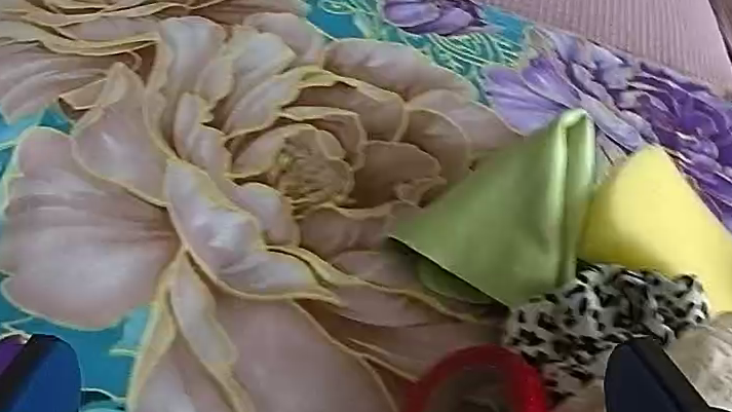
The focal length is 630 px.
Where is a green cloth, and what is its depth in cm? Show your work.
Pixel: (503, 232)
Endpoints: (429, 288), (597, 171)
Size in the image = sqrt((597 - 429)^2 + (288 - 171)^2) = 205 px
True size: about 8.5 cm
Depth = focal length * true size / size in the image = 630 * 8.5 / 205 = 26.1 cm
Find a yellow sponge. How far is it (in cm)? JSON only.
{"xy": [646, 218], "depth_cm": 23.1}
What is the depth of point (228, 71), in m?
0.339
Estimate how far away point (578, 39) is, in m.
0.420
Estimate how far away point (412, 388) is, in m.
0.225
